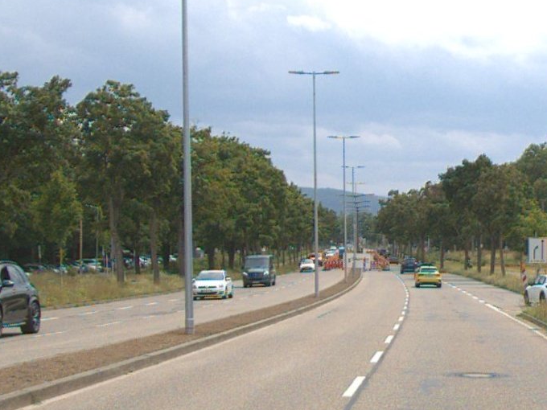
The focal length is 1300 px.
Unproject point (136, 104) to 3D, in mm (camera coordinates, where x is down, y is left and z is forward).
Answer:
(-5846, 8250, 82418)

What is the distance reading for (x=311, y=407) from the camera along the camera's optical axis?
14.7 metres

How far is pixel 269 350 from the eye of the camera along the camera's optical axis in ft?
81.8

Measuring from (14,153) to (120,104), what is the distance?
24548 mm

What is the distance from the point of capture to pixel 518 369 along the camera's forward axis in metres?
20.0

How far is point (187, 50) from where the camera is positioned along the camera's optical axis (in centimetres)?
2882

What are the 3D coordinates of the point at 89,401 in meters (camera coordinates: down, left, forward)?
(2.15, 2.07, 15.29)

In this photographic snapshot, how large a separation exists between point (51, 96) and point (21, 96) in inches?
66.7

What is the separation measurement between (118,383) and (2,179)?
39.4 meters

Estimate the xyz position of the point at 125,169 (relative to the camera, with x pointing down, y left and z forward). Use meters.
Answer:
(-2.00, 8.73, 80.72)

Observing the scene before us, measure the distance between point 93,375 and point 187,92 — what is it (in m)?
12.1

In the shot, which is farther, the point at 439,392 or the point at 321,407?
the point at 439,392

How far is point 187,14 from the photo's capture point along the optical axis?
94.7ft

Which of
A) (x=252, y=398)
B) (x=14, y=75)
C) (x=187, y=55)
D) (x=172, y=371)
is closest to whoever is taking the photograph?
(x=252, y=398)

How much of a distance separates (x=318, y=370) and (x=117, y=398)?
4.80 m

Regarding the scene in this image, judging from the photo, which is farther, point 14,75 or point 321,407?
point 14,75

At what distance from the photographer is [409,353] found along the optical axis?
78.9 ft

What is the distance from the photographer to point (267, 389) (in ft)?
55.2

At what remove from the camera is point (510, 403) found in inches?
589

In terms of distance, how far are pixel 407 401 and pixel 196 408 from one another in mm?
2502

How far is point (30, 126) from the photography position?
54239 millimetres

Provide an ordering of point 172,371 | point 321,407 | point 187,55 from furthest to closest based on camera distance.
point 187,55
point 172,371
point 321,407
